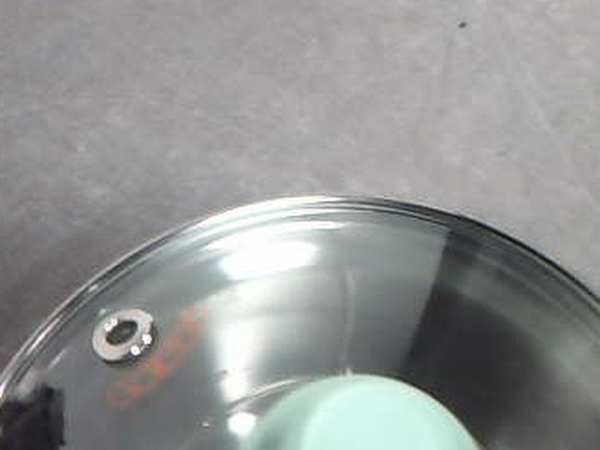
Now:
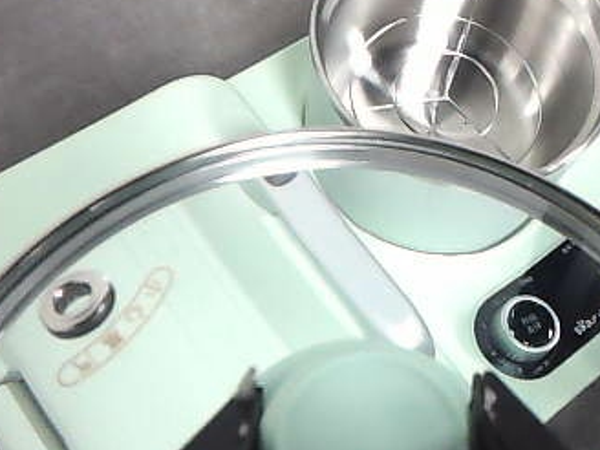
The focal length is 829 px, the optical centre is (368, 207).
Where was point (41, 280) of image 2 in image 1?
moved
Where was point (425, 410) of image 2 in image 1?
moved
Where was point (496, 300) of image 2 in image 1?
out of view
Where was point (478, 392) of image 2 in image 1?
on the gripper
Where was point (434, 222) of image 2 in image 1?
out of view
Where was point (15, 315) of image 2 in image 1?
moved
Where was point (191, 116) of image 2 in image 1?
out of view
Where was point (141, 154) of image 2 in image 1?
out of view
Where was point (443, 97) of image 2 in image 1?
out of view
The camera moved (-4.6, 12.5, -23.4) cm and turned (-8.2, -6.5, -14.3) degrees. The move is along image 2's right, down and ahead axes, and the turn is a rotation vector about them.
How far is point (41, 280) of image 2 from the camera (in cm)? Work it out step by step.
In image 1: it moved, so can't triangulate
Depth by eye ≈ 16.3 cm
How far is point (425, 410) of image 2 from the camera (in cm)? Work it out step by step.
In image 1: it moved, so can't triangulate
Depth by eye ≈ 10.8 cm
